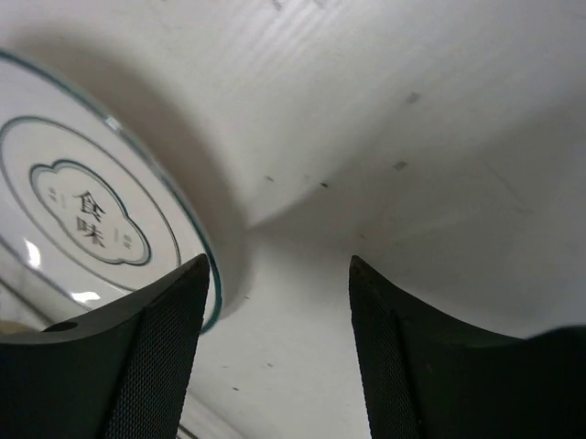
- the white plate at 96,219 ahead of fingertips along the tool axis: 52 millimeters
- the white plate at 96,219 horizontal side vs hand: left
